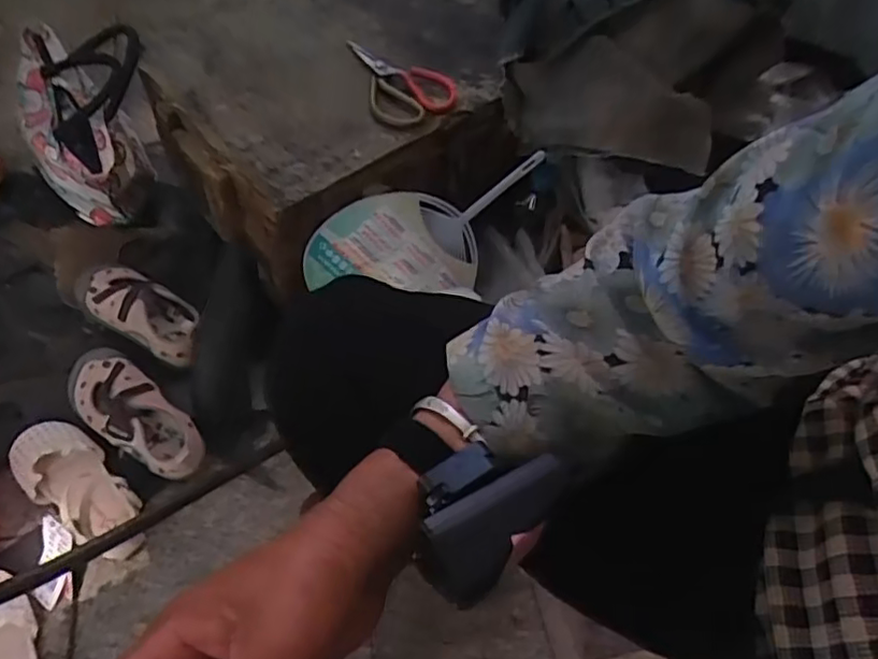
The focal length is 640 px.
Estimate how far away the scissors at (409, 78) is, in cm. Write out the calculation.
Edges: (347, 46), (457, 86)
Physical size across the view ≈ 13.4 cm
Size in the image = √((457 - 347)² + (86 - 46)²) = 117 px
Depth = focal length × physical size / size in the image = 640 × 13.4 / 117 = 73.3 cm
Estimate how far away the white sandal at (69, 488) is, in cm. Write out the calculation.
Edges: (21, 432), (139, 549)
Physical size across the view ≈ 17.8 cm
Size in the image = √((139 - 21)² + (549 - 432)²) = 166 px
Depth = focal length × physical size / size in the image = 640 × 17.8 / 166 = 68.6 cm
